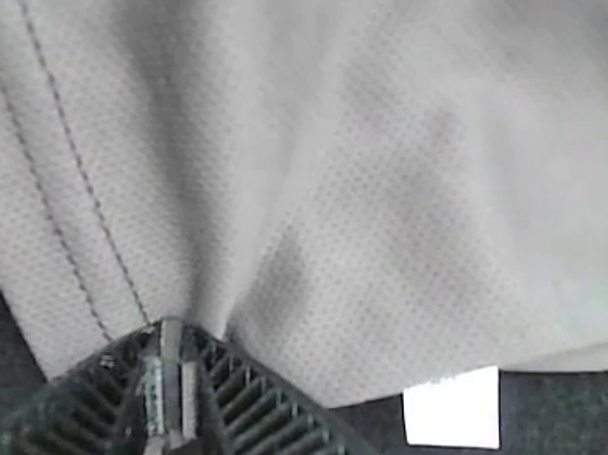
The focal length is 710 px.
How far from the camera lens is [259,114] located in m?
0.149

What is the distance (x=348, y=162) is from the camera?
0.161 metres

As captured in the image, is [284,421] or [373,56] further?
[373,56]

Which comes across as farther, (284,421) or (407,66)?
(407,66)

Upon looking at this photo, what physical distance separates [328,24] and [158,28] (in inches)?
1.44

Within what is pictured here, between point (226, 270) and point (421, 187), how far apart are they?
0.048 metres

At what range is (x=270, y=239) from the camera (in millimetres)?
158

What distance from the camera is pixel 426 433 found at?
0.638 feet

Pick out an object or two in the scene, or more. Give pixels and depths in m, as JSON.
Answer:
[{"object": "small white tag", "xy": [452, 409], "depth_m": 0.192}, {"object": "shirt", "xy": [379, 141], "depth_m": 0.161}]

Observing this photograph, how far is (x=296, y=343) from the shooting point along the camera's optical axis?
0.519ft

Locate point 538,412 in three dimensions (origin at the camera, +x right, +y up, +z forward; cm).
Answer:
(6.1, -4.8, 19.2)

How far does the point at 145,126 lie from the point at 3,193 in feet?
0.107

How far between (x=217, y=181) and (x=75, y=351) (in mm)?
48

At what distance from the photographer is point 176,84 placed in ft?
0.474

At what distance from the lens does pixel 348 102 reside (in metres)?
0.158

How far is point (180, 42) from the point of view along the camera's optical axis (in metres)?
0.142

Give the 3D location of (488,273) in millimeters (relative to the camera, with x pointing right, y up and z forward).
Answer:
(42, -10, 166)
